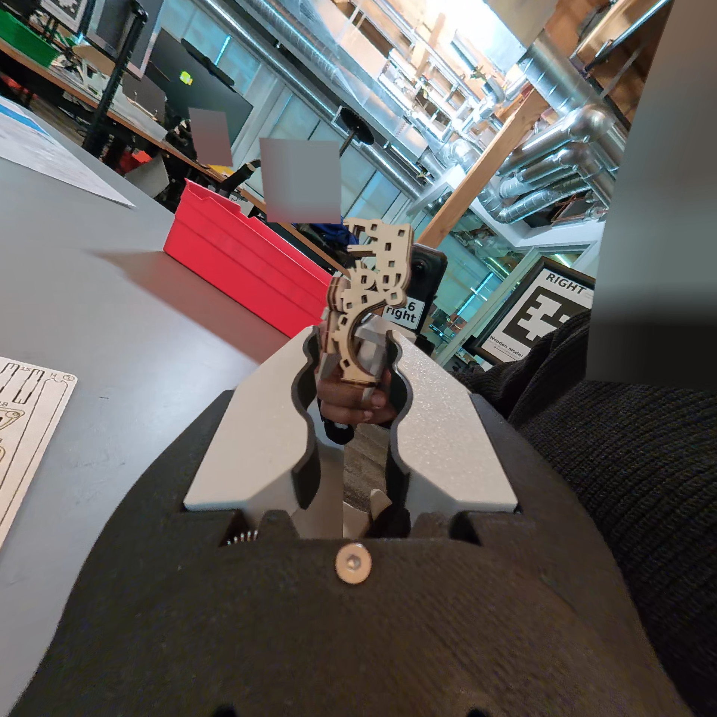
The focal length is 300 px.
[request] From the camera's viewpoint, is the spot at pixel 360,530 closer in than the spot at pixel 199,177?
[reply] Yes
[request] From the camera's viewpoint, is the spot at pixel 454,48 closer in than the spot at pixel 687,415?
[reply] No
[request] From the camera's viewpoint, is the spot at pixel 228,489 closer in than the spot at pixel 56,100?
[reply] Yes
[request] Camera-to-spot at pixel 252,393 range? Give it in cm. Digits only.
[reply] 9.2
